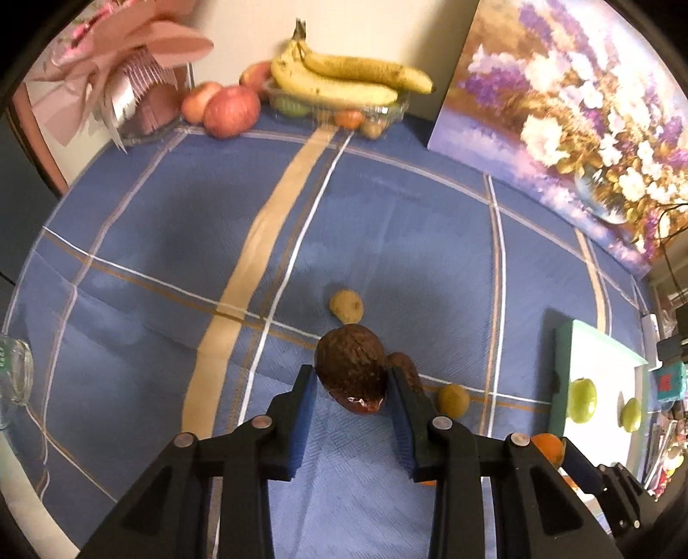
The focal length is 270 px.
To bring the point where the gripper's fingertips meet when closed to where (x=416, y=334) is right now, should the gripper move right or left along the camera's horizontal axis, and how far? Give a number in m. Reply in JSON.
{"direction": "right", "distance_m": 0.056}

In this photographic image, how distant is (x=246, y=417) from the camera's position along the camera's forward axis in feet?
0.548

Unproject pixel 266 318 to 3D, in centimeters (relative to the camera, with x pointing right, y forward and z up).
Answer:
(-6.2, 19.6, -1.3)

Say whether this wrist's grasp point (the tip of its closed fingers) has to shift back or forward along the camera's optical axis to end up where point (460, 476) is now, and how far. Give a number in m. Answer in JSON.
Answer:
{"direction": "back", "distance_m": 0.076}

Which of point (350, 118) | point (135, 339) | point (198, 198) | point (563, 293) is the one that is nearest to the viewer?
point (135, 339)

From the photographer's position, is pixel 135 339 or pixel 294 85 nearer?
pixel 135 339

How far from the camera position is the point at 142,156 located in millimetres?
248

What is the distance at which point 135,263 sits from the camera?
19.4 centimetres

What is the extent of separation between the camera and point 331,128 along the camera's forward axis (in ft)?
0.975

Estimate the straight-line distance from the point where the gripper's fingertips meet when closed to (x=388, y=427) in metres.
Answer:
0.082

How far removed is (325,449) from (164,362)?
0.465 ft

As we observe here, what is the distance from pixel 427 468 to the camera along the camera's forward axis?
0.214 ft

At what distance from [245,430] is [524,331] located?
0.261 meters

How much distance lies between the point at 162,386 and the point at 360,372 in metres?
0.162

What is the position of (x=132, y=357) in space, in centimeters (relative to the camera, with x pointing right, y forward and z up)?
(-18.2, 16.4, -4.6)

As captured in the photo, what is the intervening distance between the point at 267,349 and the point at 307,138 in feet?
0.849

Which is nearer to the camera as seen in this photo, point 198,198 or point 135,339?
point 135,339

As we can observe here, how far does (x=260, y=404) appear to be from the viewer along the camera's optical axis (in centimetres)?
17.2

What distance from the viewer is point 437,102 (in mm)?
313

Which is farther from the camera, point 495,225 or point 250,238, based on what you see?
point 495,225

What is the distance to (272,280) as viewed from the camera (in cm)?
20.7

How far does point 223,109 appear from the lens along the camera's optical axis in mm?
230

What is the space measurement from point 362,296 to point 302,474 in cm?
14.7

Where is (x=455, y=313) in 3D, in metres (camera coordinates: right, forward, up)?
(0.095, 0.220, -0.010)

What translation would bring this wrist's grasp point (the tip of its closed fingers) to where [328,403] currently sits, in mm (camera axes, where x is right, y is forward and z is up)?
(-14, 50, -38)

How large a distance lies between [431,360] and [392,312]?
0.165 feet

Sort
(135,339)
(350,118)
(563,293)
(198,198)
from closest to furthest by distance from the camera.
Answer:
(135,339) → (198,198) → (563,293) → (350,118)
